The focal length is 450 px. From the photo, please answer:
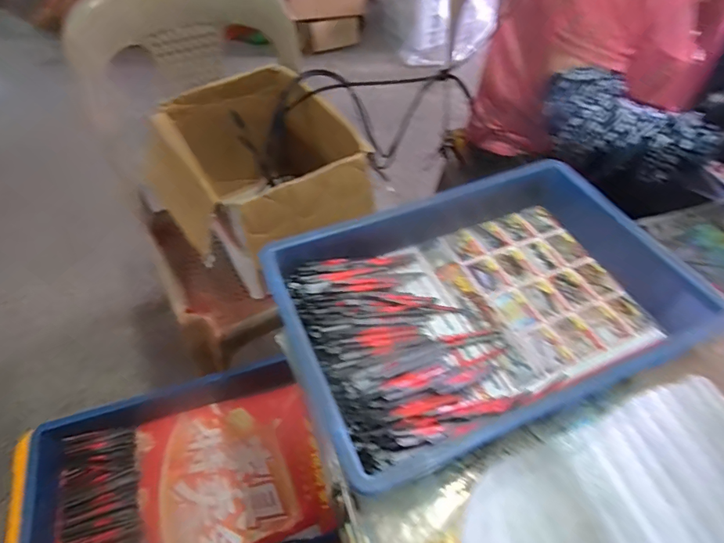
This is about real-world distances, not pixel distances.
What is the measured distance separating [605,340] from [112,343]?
1108 mm

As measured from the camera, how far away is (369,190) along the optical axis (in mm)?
676

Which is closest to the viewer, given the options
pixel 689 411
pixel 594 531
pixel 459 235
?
pixel 594 531

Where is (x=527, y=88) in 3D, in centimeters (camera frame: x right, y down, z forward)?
(27.5, -30.5, 76.0)

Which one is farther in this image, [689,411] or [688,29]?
[688,29]

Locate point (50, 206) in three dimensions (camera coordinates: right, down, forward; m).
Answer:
(-1.169, -0.241, 1.624)

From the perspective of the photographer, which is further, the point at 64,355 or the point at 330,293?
the point at 64,355

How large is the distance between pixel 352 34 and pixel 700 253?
1.948 m

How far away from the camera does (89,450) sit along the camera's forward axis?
2.233 feet

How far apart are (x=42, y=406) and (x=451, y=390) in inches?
41.45

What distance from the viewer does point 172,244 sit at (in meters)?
0.827

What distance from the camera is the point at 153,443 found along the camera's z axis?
0.724m

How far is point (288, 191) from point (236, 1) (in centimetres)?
42.6

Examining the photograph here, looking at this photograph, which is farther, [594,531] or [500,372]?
[500,372]

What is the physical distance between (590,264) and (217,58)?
71.8 cm

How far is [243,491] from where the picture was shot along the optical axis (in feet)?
2.220

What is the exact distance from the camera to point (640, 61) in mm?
681

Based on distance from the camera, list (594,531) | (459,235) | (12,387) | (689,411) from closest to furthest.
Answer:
(594,531) < (689,411) < (459,235) < (12,387)

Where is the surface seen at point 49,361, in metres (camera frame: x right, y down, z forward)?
(-0.791, 0.229, 1.096)

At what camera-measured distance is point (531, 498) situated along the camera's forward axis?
1.346ft

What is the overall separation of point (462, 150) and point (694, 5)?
17.08 inches

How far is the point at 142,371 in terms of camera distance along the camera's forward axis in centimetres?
107.8

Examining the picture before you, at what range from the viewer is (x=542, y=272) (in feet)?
1.978
